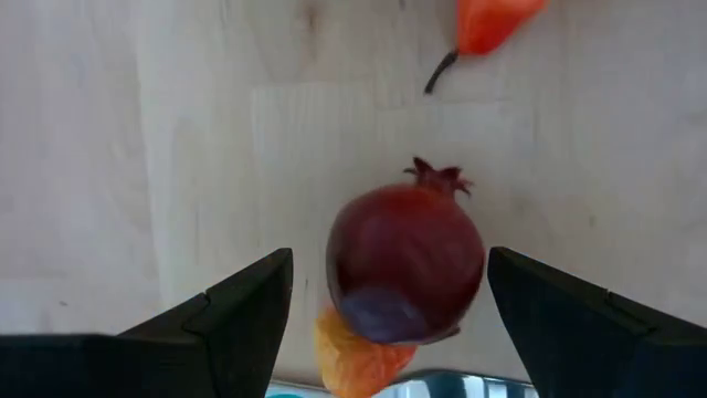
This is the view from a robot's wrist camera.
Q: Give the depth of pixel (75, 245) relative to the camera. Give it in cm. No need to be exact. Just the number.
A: 15
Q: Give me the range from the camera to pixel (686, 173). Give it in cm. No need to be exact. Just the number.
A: 11
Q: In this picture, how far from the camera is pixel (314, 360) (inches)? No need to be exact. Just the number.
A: 5
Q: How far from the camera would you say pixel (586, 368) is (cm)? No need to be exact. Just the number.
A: 7
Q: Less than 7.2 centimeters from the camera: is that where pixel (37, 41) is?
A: No
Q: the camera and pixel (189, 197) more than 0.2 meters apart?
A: No
